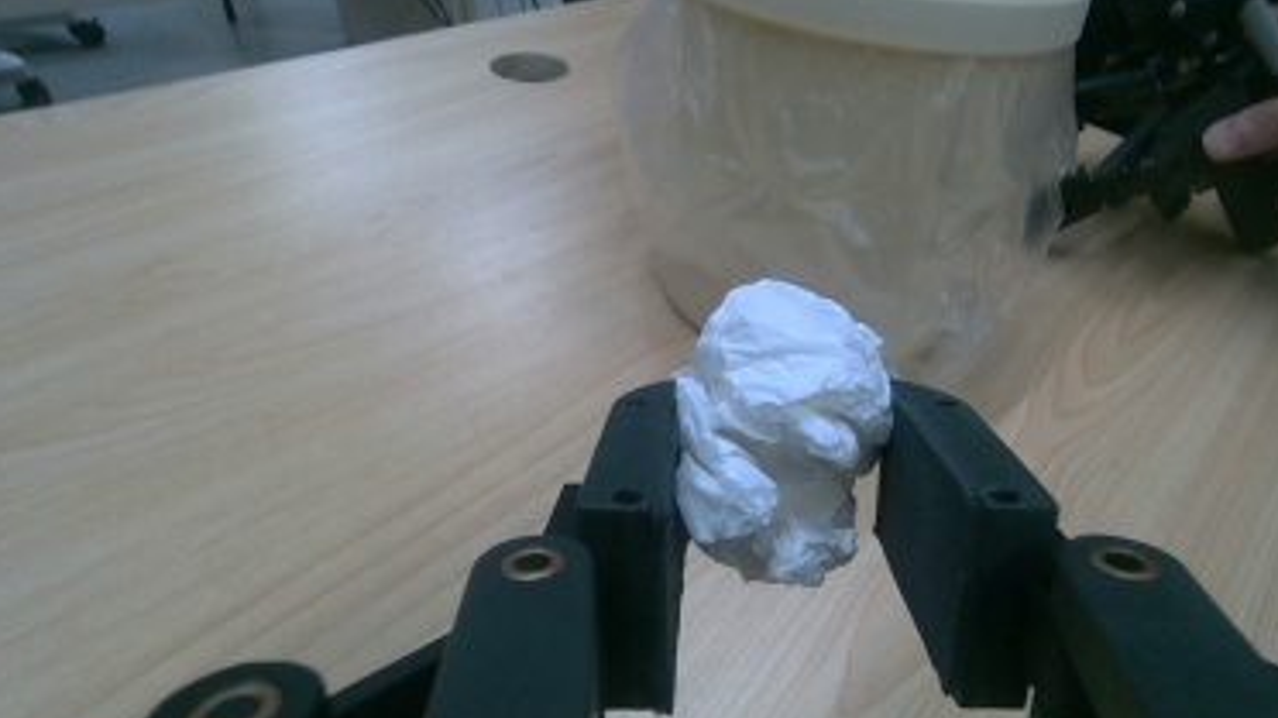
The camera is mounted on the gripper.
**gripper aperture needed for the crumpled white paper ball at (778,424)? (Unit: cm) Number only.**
2.7

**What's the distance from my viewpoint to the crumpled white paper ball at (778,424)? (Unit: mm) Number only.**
93

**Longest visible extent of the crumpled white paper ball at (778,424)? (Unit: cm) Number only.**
4.0

